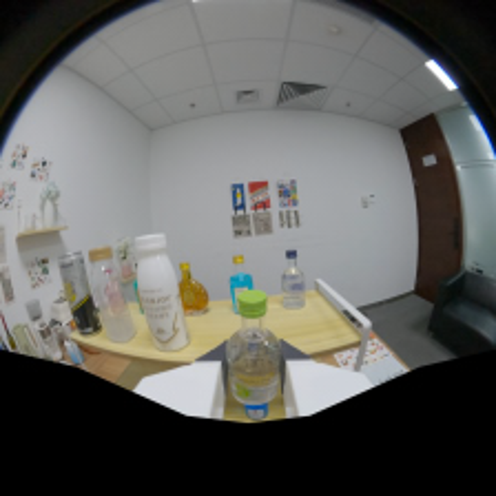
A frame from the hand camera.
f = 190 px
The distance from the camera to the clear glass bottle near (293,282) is 0.30 meters.
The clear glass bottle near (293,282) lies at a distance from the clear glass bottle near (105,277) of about 0.28 meters.
